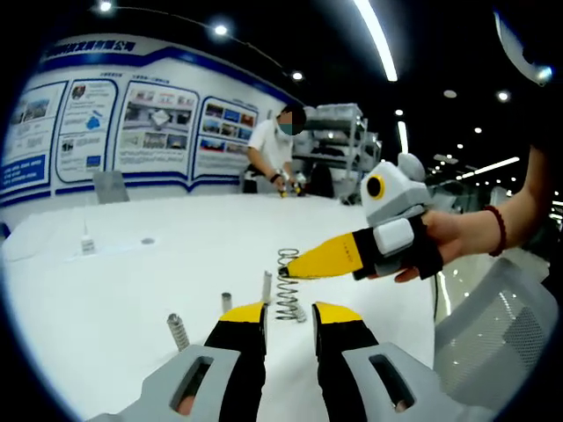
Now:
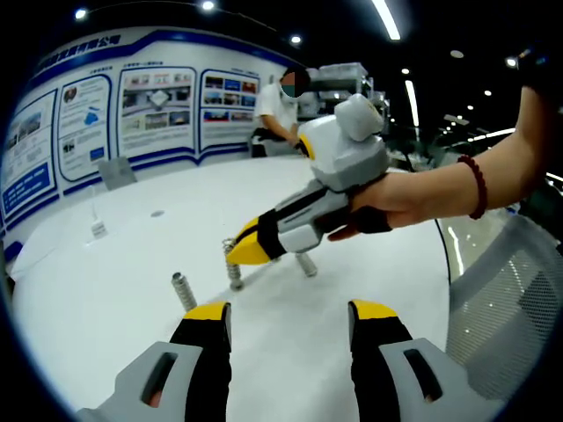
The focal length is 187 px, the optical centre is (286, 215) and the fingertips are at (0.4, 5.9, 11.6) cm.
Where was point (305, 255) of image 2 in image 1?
[295, 302]
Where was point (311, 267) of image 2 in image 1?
[301, 314]
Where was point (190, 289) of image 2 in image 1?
[184, 330]
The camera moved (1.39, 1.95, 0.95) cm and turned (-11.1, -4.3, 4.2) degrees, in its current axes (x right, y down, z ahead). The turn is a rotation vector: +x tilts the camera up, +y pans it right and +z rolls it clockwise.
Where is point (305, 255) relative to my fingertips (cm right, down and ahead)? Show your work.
Same point in image 1: (295, 302)
Lens distortion: small
With the camera's turn undone = (295, 302) rotated by (11.1, 4.3, -4.2) degrees = (313, 260)
Disparity in x = 313 - 305 = 8 px, too small to triangulate
Estimated depth ≈ 26.7 cm
Right of the camera = (x - centre x) · depth / focal length = (305 - 286) · 26.7 / 187 = 2.7 cm
Down from the camera = (y - centre y) · depth / focal length = (255 - 215) · 26.7 / 187 = 5.7 cm
From the fingertips = (right, down, depth) - fingertips = (2.7, 5.7, 26.7) - (0.4, 5.9, 11.6) = (2.3, -0.2, 15.1) cm
Would the fingertips close on that exact spot? no
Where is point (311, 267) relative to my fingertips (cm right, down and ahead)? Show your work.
Same point in image 1: (301, 314)
Lens distortion: small
With the camera's turn undone = (301, 314) rotated by (11.1, 4.3, -4.2) degrees = (319, 270)
Disparity in x = 319 - 311 = 8 px, too small to triangulate
Estimated depth ≈ 24.5 cm
Right of the camera ≈ 3.5 cm
Down from the camera ≈ 7.1 cm
From the fingertips = (right, down, depth) - fingertips = (3.5, 7.1, 24.5) - (0.4, 5.9, 11.6) = (3.1, 1.2, 12.9) cm
Would the fingertips close on that exact spot? no
